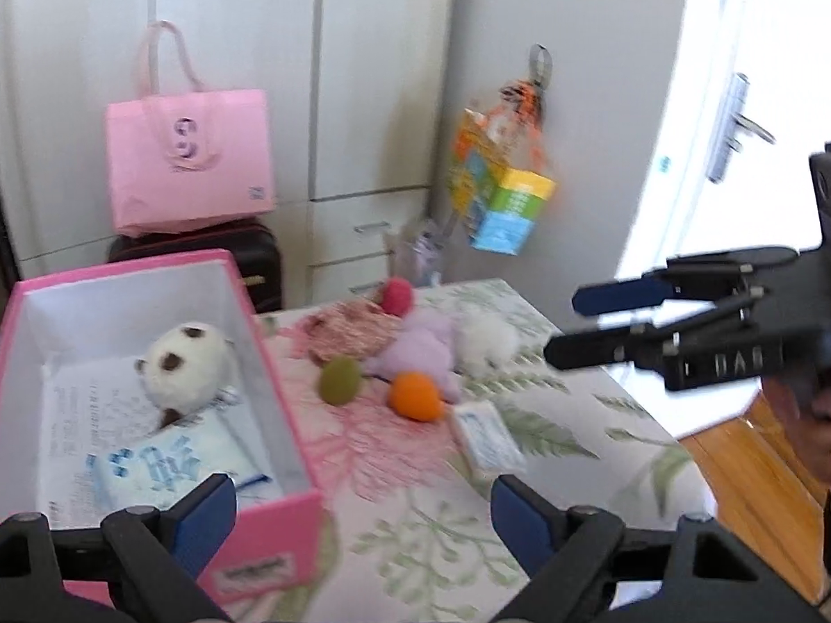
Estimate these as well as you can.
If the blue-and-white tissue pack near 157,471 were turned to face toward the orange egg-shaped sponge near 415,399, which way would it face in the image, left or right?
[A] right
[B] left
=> A
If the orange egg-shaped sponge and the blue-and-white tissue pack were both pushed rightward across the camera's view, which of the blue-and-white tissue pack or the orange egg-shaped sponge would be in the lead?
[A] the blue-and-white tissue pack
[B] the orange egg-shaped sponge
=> B
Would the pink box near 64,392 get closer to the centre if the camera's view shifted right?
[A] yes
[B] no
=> B
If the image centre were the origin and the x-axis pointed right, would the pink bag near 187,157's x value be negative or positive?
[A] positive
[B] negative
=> B
